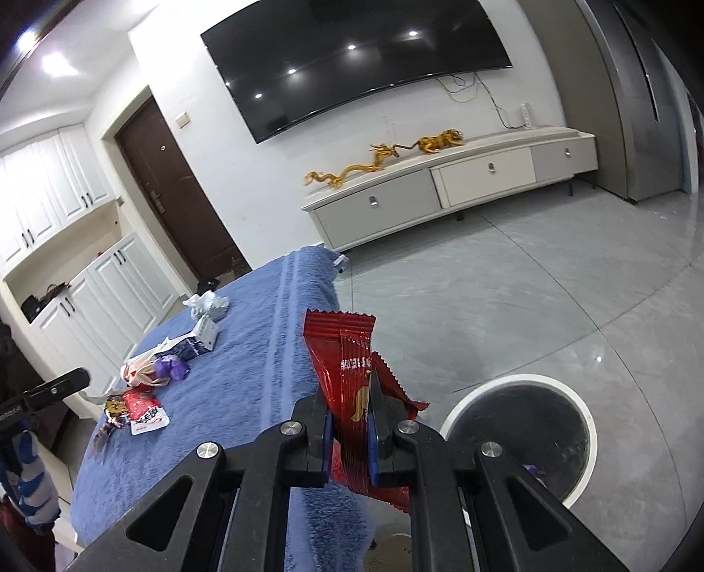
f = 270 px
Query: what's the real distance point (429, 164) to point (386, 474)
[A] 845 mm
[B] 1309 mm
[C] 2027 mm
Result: [B] 1309 mm
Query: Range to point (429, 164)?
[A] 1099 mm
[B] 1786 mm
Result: [A] 1099 mm
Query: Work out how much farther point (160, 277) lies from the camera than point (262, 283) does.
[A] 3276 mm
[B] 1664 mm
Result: [B] 1664 mm
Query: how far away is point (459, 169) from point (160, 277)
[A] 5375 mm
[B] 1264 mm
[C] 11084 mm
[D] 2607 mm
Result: [D] 2607 mm
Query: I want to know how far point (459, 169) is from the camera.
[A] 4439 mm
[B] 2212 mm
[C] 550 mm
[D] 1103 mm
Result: [D] 1103 mm
